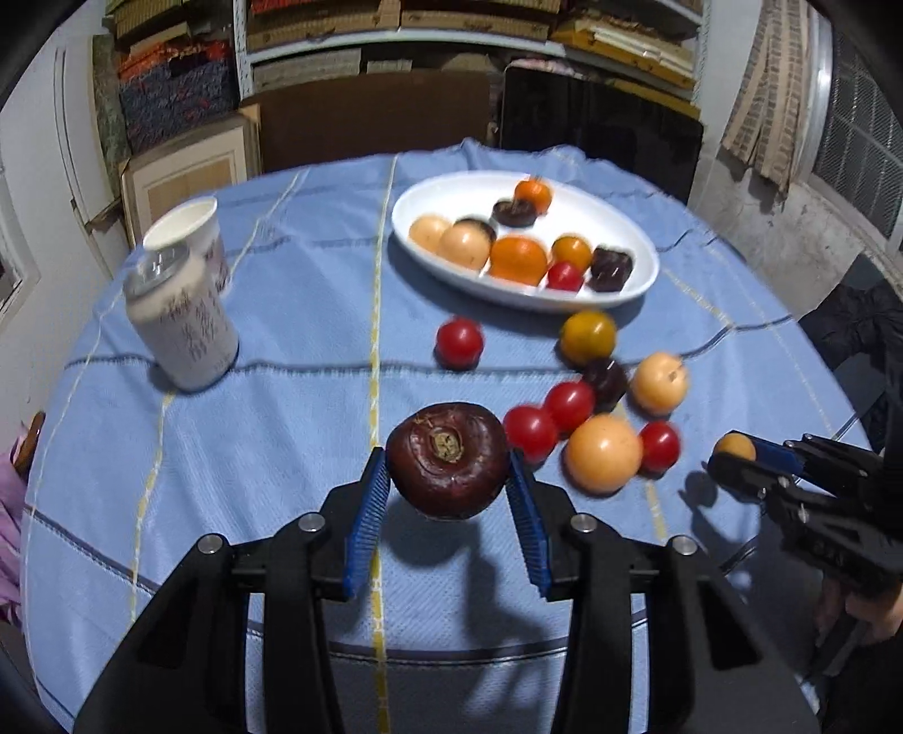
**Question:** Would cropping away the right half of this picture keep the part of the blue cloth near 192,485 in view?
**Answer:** yes

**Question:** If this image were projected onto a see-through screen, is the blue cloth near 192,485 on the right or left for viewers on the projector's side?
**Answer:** left

